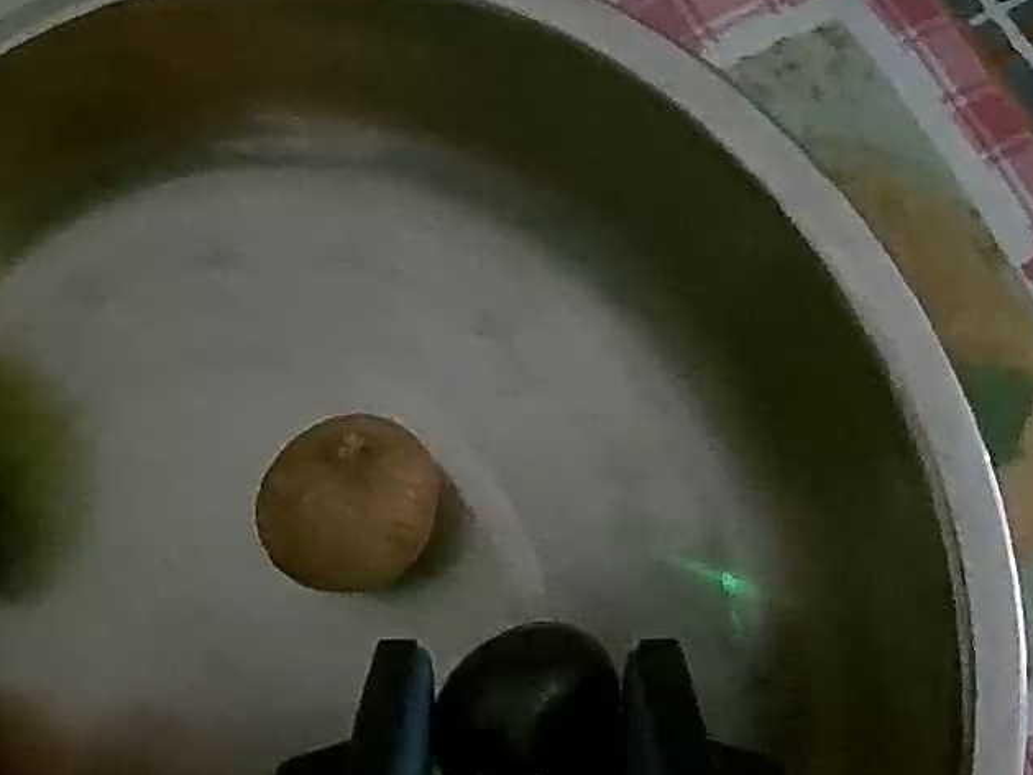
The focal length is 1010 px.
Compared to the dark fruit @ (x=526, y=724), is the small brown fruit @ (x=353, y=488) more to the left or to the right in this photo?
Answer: left
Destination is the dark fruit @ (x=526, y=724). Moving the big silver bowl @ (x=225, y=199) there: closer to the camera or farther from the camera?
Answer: closer
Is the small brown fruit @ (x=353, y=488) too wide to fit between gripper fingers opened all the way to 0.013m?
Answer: yes
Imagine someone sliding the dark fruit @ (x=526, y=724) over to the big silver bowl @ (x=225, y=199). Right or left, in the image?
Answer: left
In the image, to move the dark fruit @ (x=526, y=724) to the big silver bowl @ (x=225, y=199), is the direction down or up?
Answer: up
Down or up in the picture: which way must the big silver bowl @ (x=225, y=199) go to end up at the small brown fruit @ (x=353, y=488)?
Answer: down
